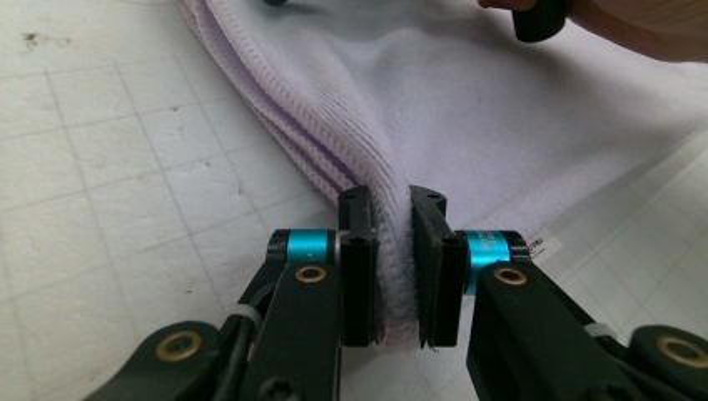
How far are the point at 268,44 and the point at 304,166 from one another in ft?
0.142

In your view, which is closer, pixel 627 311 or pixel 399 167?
pixel 399 167

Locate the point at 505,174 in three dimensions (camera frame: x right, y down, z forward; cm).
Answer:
(5.9, -1.0, 14.1)

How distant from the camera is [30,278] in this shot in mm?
86

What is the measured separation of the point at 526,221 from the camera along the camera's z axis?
0.436ft

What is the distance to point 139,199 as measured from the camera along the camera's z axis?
10.4 centimetres

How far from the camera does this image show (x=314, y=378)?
47mm

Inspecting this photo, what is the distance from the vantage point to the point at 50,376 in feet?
0.255

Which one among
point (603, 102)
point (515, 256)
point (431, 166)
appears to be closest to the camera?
point (515, 256)

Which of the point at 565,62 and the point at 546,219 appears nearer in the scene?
the point at 546,219

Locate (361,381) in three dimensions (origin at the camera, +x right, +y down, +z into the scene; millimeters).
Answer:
(2, 49, 97)

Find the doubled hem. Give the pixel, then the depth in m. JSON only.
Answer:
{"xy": [393, 251], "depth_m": 0.088}

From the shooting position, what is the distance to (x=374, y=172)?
9.7cm

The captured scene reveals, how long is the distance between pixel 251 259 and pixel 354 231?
0.043m

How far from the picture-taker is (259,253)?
0.351 ft

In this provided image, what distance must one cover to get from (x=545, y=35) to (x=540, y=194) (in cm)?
9.0

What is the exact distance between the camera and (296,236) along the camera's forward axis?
0.079 meters
